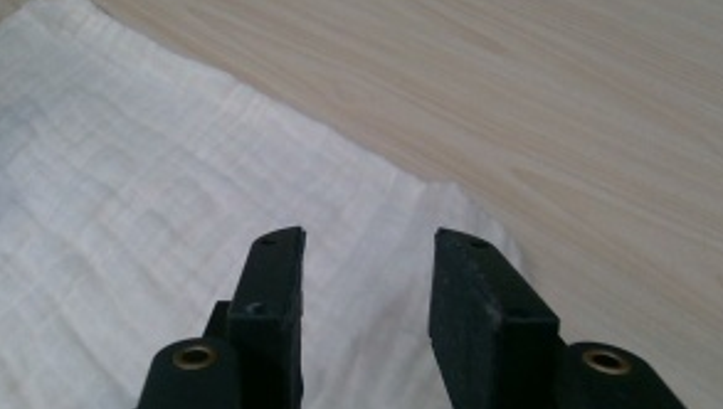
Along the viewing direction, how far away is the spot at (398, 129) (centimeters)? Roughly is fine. 22 cm
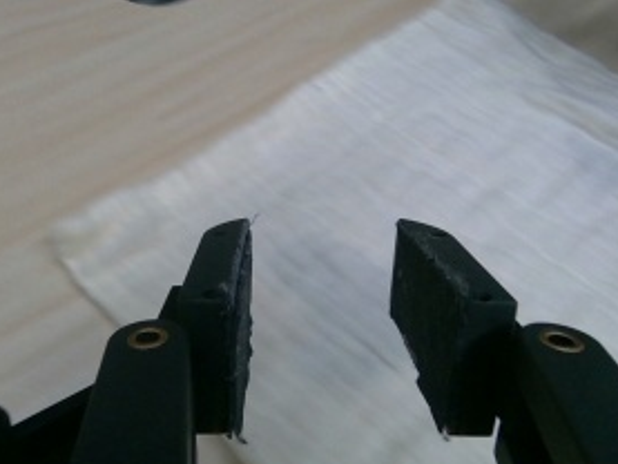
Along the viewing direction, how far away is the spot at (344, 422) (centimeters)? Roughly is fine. 16 cm
